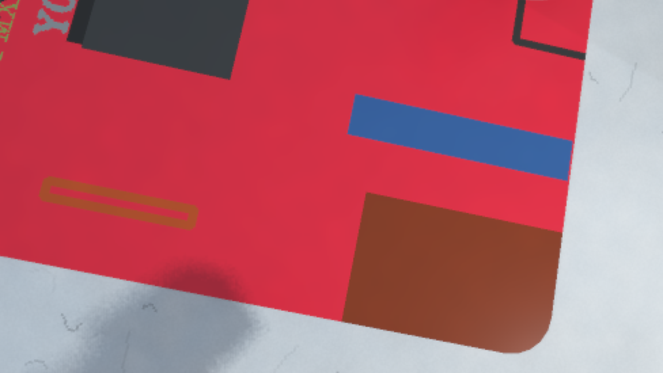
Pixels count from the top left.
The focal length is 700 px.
Question: Could you check if the spot at (424, 262) is closer to the camera than 100 millimetres?
[A] No [B] Yes
Answer: [A]

Question: What's the distance from my viewpoint to the spot at (260, 254)?
[A] 227 millimetres [B] 466 millimetres [C] 954 millimetres
Answer: [A]

Question: The spot at (181, 364) is how far from the camera?
[A] 957 millimetres [B] 106 millimetres [C] 459 millimetres [D] 220 millimetres
Answer: [D]

Question: From the camera, how far is the spot at (607, 280)?
[A] 87 millimetres [B] 235 millimetres [C] 143 millimetres [D] 385 millimetres
Answer: [B]

Question: How far apart are the spot at (78, 186) and the spot at (607, 280) in real space, point to point?
[A] 777 millimetres [B] 371 millimetres [C] 177 millimetres [D] 1629 millimetres
Answer: [C]

Question: What is the direct line distance between the spot at (155, 308) and the spot at (618, 63)?
[A] 180 millimetres [B] 695 millimetres [C] 1364 millimetres [D] 354 millimetres
Answer: [A]

Question: Distance of the spot at (155, 308) from the lens?
[A] 520 millimetres [B] 340 millimetres [C] 222 millimetres [D] 146 millimetres
Answer: [C]

Question: i need the depth for the spot at (618, 63)
[A] 436 millimetres [B] 249 millimetres
Answer: [B]

